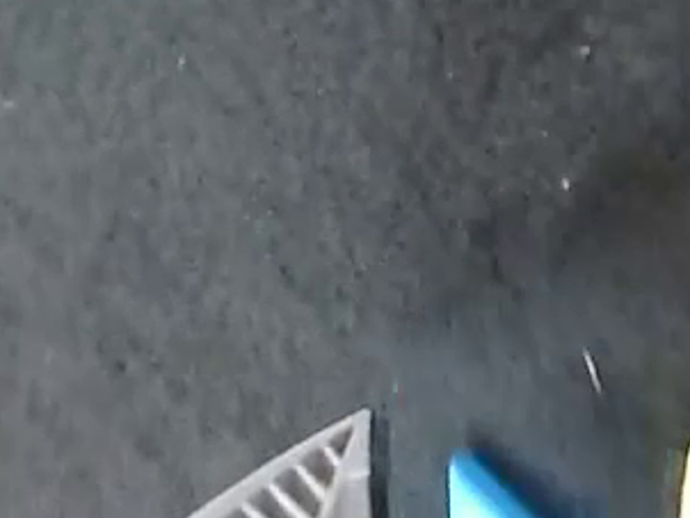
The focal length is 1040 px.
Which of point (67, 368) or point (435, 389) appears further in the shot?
point (67, 368)

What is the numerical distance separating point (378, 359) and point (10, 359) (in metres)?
0.062

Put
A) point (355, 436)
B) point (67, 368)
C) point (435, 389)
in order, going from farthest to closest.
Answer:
point (67, 368)
point (435, 389)
point (355, 436)

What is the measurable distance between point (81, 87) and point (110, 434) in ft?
0.172

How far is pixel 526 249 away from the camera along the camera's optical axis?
129 mm

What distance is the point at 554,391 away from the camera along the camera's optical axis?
0.132 metres

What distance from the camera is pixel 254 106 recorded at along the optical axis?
140mm

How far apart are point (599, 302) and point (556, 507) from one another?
0.030m

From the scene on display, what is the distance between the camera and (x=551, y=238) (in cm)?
12.8

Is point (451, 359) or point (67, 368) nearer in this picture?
point (451, 359)

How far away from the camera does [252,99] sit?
14.0cm

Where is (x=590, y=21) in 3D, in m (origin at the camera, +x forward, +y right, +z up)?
(0.120, 0.028, 0.028)

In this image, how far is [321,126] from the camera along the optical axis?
0.137m

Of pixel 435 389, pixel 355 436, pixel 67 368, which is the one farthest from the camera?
pixel 67 368

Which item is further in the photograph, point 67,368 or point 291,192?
point 67,368

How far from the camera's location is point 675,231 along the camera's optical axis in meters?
0.121

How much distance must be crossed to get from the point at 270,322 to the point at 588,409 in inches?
1.80

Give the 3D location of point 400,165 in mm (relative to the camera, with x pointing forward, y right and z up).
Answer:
(133, 7, 12)

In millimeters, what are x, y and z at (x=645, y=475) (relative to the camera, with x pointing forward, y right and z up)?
(130, 38, -28)

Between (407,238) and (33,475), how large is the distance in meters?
0.078

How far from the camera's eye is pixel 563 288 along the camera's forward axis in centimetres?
12.9

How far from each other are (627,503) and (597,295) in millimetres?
28

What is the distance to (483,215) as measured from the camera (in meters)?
0.130
